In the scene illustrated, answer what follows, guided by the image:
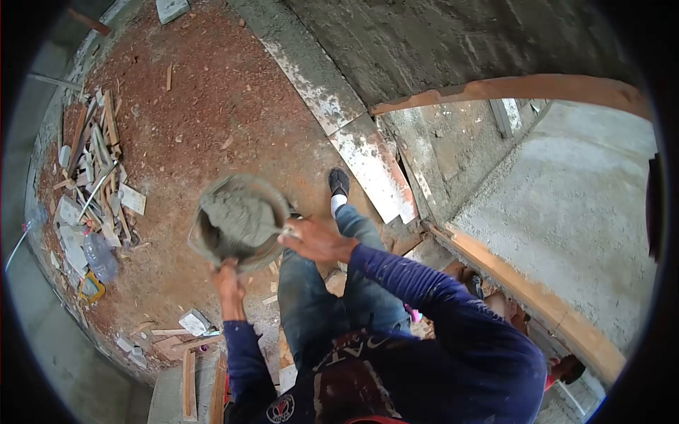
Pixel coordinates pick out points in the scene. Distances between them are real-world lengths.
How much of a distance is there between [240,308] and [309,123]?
93.2 cm

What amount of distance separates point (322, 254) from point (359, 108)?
87.0cm

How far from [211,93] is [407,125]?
1121 mm

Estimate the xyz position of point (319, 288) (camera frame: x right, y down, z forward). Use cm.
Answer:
(-4.1, 27.4, 69.8)

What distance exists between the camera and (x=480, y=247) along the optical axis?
37.19 inches

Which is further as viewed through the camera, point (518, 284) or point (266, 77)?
point (266, 77)

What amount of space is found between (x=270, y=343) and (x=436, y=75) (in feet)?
6.55

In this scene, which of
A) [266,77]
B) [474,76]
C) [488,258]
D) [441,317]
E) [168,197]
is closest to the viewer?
[441,317]

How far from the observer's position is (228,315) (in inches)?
15.05

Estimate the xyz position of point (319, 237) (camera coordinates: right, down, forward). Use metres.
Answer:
(-0.024, 0.057, 0.413)

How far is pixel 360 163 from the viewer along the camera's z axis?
1.17 m

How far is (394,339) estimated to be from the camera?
0.27 meters

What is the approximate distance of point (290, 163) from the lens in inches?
44.74

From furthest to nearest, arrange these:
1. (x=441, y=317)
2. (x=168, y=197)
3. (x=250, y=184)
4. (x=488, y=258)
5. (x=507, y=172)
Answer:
(x=507, y=172) → (x=168, y=197) → (x=488, y=258) → (x=250, y=184) → (x=441, y=317)

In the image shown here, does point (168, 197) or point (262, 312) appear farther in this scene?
point (262, 312)

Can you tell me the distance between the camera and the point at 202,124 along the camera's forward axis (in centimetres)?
95.0

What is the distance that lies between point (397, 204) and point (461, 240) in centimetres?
46.6

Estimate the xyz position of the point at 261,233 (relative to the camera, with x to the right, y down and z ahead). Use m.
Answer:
(-0.149, 0.055, 0.443)

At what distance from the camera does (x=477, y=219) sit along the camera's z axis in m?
1.16

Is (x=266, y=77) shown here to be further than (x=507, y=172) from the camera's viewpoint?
No

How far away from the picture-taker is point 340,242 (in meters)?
0.42

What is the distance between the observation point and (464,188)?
138.4 cm

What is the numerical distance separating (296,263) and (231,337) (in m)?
0.42
